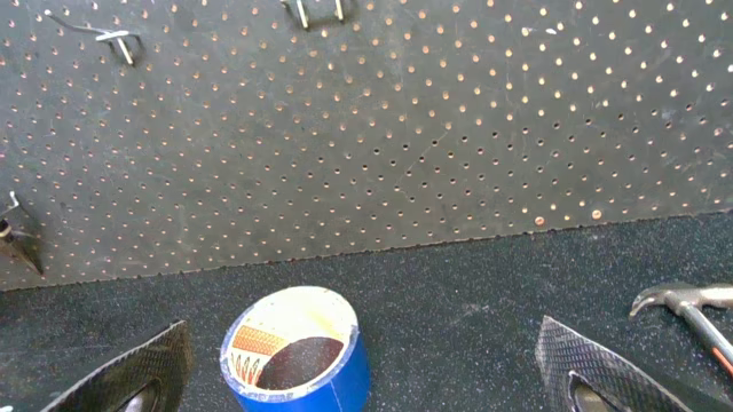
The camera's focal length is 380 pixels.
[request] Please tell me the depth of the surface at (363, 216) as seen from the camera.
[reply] 362 mm
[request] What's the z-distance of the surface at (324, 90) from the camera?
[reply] 312 mm
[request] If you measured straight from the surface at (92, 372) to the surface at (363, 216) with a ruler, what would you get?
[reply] 299 mm
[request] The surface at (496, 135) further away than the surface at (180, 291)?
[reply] No
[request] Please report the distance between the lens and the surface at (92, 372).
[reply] 68 mm
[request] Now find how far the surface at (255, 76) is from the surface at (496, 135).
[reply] 207 mm
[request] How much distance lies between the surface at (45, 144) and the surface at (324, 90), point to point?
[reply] 277 mm
